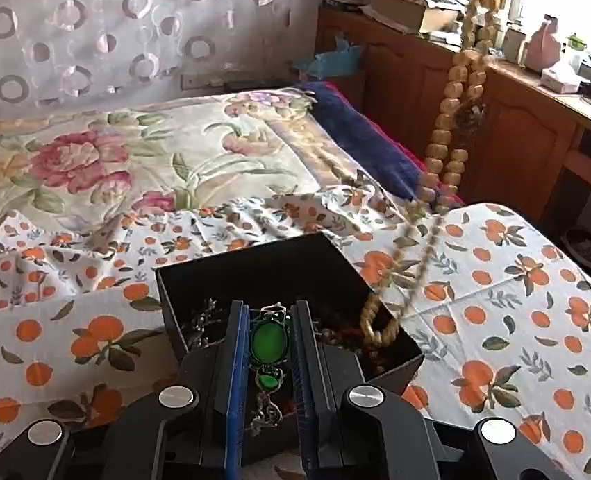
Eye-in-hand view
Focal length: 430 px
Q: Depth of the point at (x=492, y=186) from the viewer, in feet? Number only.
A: 4.8
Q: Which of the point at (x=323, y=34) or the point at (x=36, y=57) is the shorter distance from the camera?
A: point at (x=36, y=57)
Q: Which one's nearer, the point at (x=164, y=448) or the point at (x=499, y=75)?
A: point at (x=164, y=448)
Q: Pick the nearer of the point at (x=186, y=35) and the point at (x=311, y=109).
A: point at (x=311, y=109)
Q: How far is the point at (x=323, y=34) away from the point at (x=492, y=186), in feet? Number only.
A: 4.1
